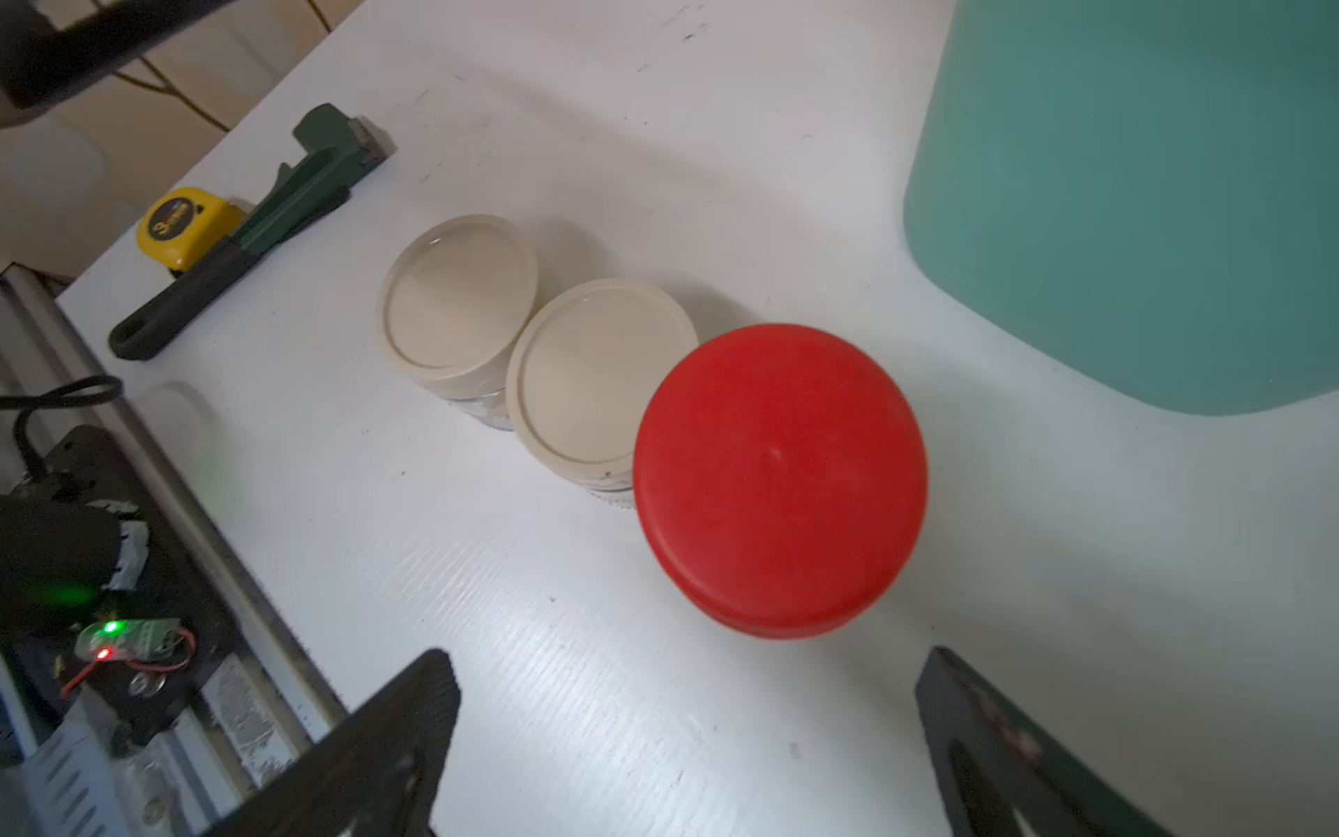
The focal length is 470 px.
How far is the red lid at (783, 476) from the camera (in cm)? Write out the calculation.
Physical size ≈ 7.7 cm
Endpoints: (676, 584), (886, 373)
Size in the image = sqrt((886 - 676)^2 + (584 - 373)^2) = 298 px
Distance = focal length * physical size / size in the image = 470 * 7.7 / 298 = 12.1 cm
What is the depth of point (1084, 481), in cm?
21.0
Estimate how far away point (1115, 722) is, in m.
0.182
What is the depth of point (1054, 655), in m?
0.192
